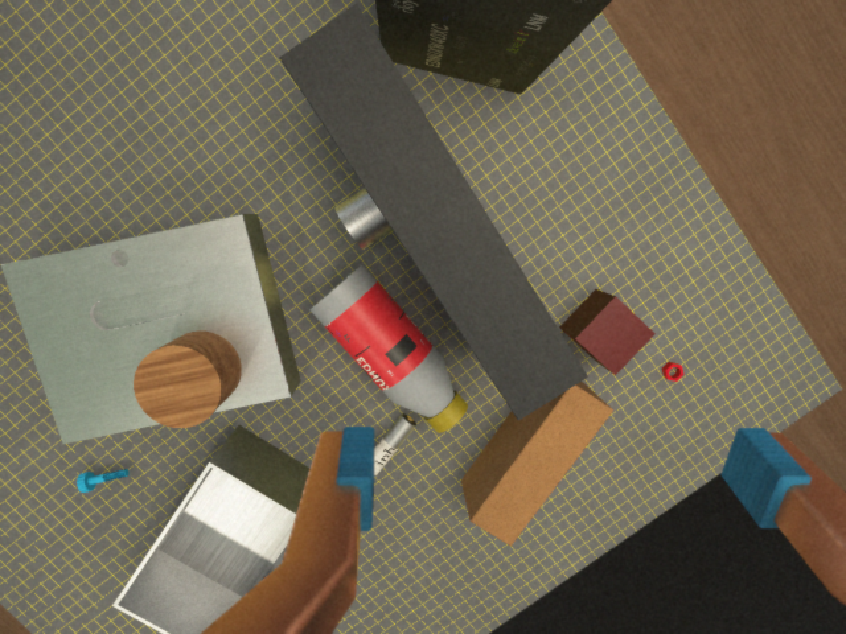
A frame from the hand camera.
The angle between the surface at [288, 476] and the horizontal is 90°.
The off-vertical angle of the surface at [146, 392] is 90°.
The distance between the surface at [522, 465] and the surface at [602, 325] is 108 mm.
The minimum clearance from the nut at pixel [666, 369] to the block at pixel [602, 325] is 42 mm.
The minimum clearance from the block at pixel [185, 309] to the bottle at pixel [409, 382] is 24 mm.
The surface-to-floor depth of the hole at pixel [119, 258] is 6 mm.
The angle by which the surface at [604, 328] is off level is 0°.
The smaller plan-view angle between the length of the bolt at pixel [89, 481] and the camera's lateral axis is 13°.
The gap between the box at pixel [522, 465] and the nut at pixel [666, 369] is 60 mm.
